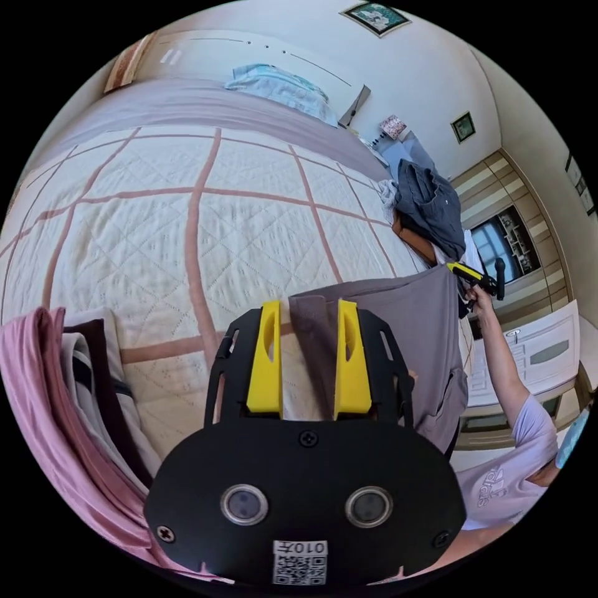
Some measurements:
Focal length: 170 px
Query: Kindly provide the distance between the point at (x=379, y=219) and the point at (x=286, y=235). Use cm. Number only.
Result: 37.2
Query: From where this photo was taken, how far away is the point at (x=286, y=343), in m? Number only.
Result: 0.189
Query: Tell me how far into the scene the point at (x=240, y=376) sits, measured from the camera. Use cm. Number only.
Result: 7.2
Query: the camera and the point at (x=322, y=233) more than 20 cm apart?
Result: Yes
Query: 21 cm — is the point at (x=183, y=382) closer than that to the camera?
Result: Yes
